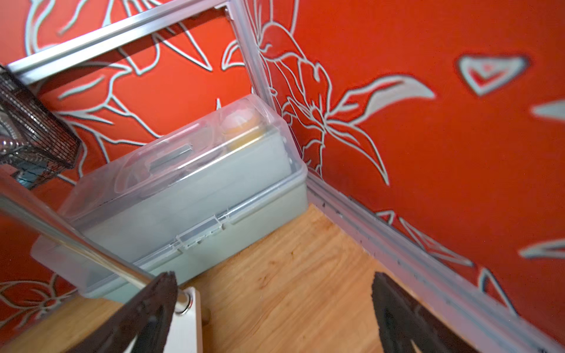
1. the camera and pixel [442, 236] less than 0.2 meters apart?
no
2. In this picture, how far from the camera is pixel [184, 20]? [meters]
It's 0.409 meters away.
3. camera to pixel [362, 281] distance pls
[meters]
Pixel [362, 281] sits about 0.314 meters away.
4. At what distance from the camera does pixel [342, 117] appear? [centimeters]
About 34.4 centimeters.
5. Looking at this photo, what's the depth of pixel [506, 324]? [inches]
It's about 9.7 inches away.
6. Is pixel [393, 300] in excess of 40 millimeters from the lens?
yes
